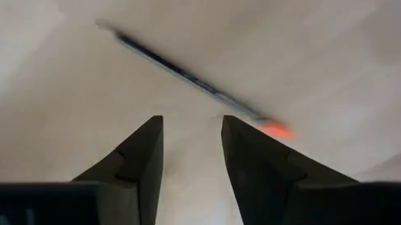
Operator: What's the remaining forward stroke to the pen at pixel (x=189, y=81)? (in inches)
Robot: 4.4
